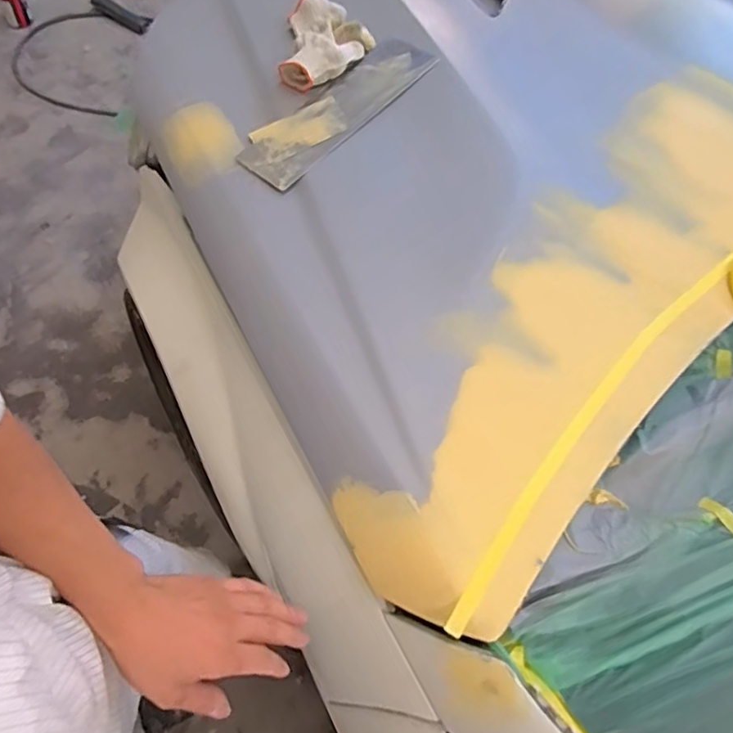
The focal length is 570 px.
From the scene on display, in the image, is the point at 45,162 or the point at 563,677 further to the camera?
the point at 45,162

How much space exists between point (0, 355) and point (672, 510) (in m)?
1.480

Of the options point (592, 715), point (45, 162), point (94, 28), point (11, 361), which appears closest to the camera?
point (592, 715)

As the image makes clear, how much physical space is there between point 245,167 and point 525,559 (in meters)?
0.569

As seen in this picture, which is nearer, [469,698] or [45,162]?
[469,698]

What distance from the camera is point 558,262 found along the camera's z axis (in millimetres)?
700

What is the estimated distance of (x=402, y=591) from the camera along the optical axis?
58.1cm

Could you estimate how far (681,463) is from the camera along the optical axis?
635 millimetres

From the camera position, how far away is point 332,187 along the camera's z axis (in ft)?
2.384

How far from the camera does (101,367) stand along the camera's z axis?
1445mm

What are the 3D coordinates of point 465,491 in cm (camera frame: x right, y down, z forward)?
(9.4, 12.1, 58.4)

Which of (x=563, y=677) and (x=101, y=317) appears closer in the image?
(x=563, y=677)

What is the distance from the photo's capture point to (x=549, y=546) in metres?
0.574

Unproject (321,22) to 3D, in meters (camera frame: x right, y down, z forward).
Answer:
(-0.066, -0.504, 0.801)

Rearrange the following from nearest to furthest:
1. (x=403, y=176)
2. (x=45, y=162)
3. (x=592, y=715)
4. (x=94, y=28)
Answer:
(x=592, y=715), (x=403, y=176), (x=45, y=162), (x=94, y=28)

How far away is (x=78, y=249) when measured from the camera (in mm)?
1571

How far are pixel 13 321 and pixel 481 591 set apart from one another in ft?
4.565

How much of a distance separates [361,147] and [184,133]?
0.852ft

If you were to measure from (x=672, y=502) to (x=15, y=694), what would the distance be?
0.595 metres

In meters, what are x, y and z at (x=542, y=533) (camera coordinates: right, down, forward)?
(0.165, 0.157, 0.576)

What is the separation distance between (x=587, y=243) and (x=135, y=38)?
167.6 cm

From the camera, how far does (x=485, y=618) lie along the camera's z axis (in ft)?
1.800

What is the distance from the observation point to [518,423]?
0.613 meters
